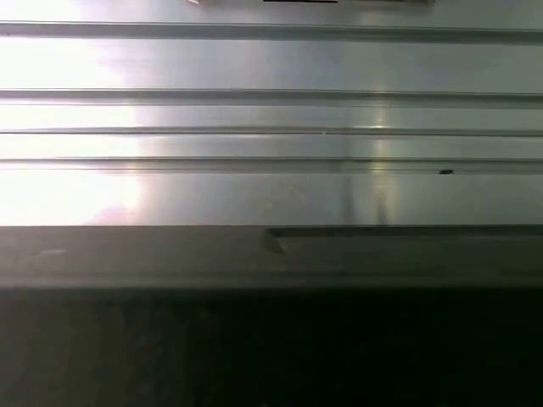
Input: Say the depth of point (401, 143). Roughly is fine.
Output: About 0.21 m.
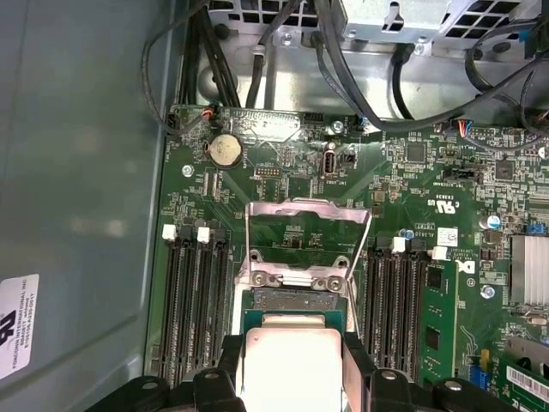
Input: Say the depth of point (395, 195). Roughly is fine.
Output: About 0.22 m.
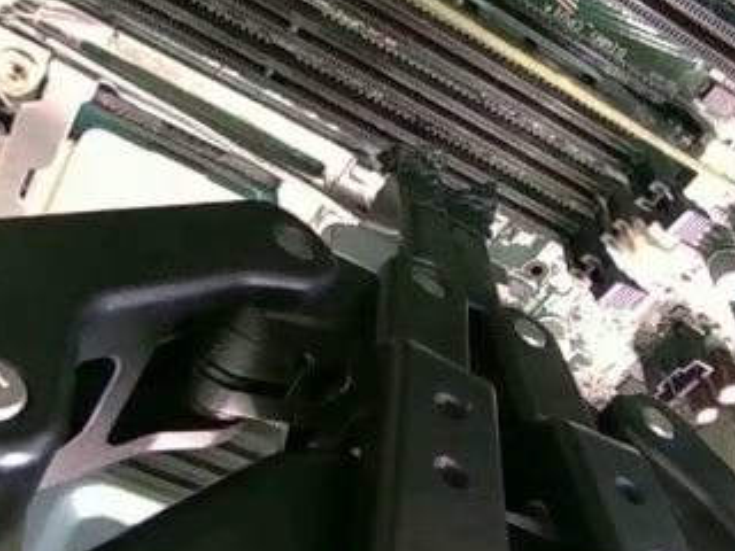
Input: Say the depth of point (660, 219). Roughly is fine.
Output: About 0.17 m.
